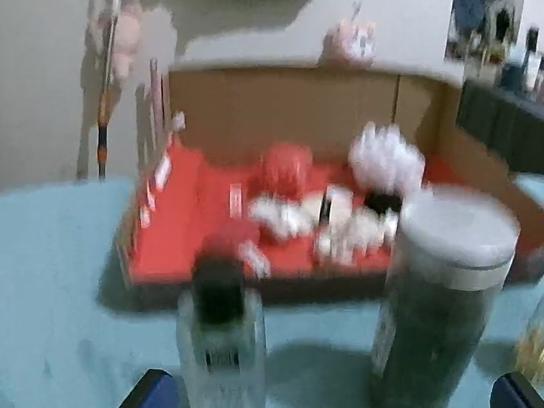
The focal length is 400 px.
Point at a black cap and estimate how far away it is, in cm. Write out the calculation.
Location: (218, 280)
Endpoints: (218, 256), (218, 324)
Size in the image = 324 - 256 = 68 px
Physical size ≈ 3.0 cm
Distance = focal length * physical size / size in the image = 400 * 3.0 / 68 = 17.6 cm
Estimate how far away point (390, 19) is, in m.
1.115
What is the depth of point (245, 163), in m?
0.488
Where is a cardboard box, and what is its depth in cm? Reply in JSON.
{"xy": [236, 111], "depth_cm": 44.5}
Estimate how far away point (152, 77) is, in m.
1.022
